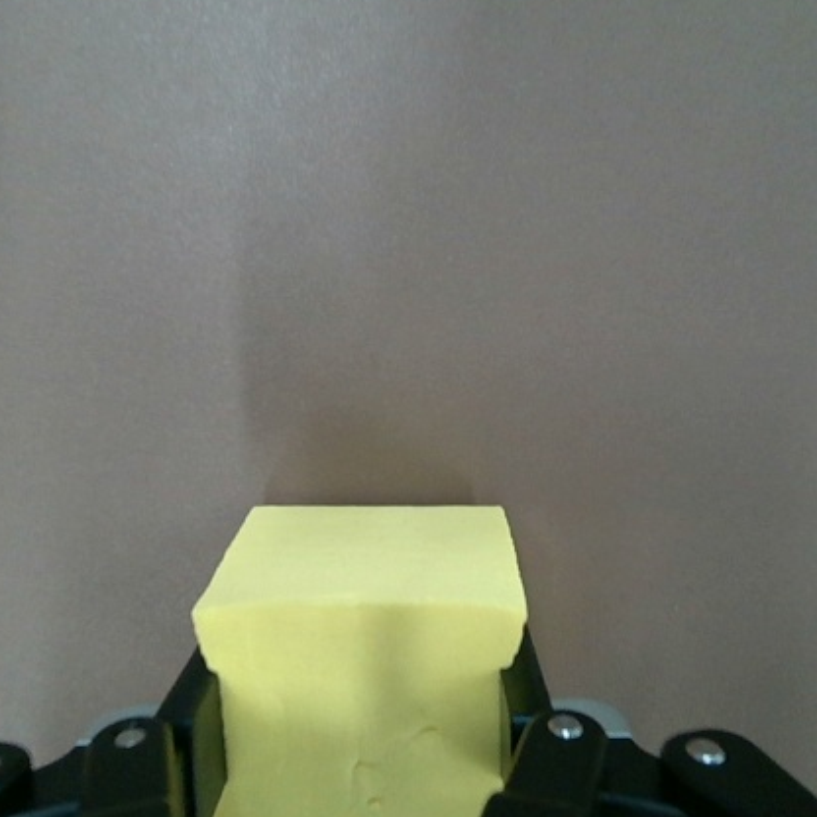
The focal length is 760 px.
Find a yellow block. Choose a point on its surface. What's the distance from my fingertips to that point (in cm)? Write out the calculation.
Where the fingertips would meet: at (366, 658), depth ≈ 16.4 cm
Yellow block: at (358, 629), depth ≈ 13.3 cm
Forward = object depth − fingertip depth = 13.3 − 16.4 = -3.1 cm
Right of the fingertips ≈ 0.1 cm
Down from the fingertips ≈ -1.6 cm
Straight-line distance = √(forward² + right² + down²) = √((-3.1)² + 0.1² + (-1.6)²) = 3.5 cm
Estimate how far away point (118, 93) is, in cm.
18.1
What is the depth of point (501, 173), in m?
0.184
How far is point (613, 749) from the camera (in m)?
0.114
